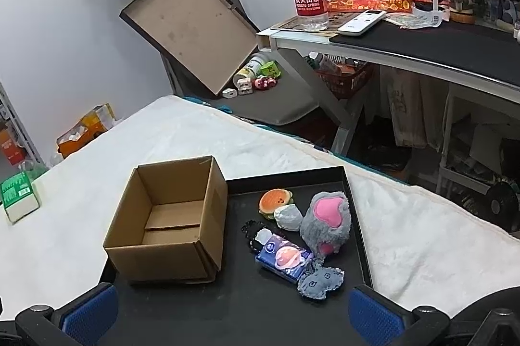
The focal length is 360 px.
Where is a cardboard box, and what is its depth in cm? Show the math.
Position in the image: (165, 233)
Edge pixels: (113, 217), (224, 219)
Size in the image = √((224 − 113)² + (219 − 217)²) = 111 px
Actual size ≈ 18.4 cm
Depth = focal length × actual size / size in the image = 360 × 18.4 / 111 = 59.7 cm
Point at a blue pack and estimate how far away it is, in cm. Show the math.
Position in the image: (280, 255)
Edge pixels: (263, 246), (305, 269)
Size in the image = √((305 − 263)² + (269 − 246)²) = 48 px
Actual size ≈ 7.0 cm
Depth = focal length × actual size / size in the image = 360 × 7.0 / 48 = 52.5 cm
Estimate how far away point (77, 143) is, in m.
1.592
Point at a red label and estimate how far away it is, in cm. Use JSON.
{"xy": [309, 3], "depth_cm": 59.4}
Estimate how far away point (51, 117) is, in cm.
170.8
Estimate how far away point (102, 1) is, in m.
1.627
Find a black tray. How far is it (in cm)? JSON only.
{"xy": [247, 318], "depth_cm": 47.5}
